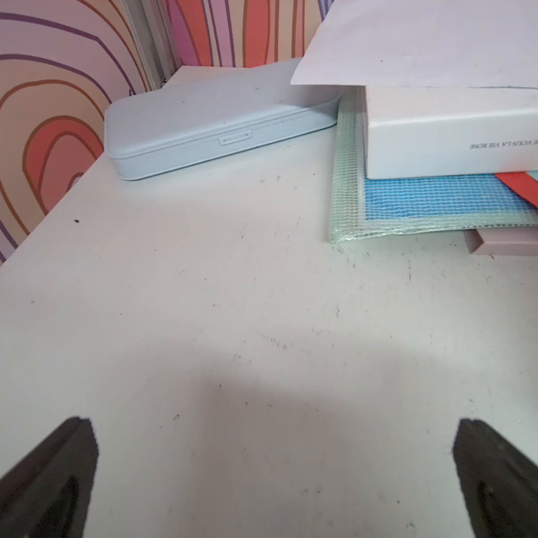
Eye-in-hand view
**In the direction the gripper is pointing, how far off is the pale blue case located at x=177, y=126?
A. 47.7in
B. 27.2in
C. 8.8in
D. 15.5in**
C. 8.8in

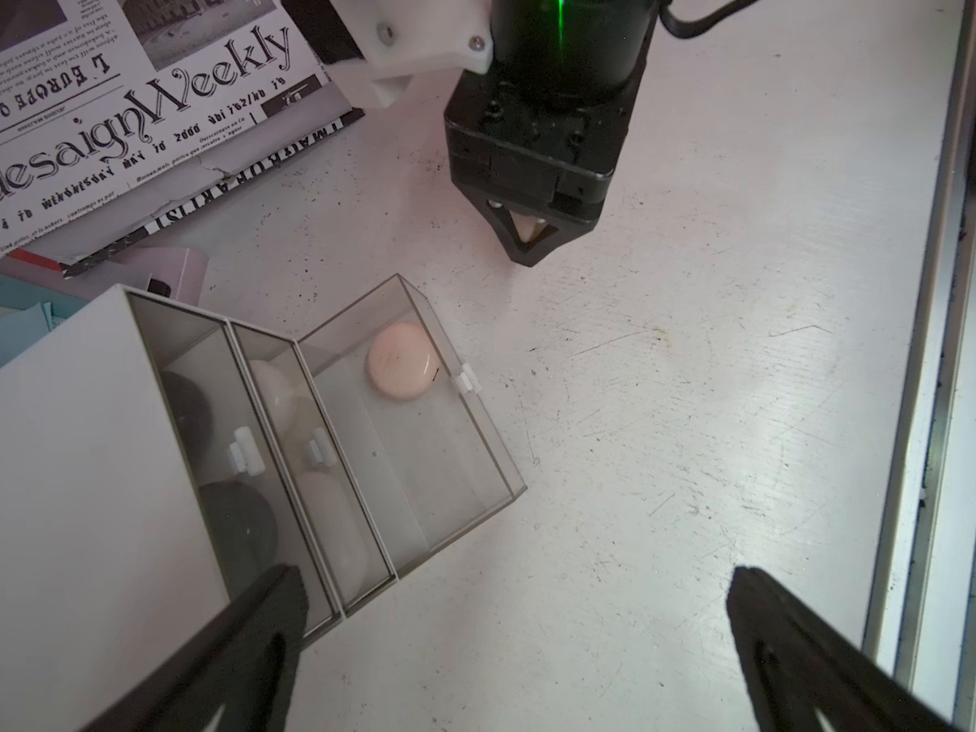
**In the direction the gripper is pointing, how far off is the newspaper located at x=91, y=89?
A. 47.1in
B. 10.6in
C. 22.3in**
B. 10.6in

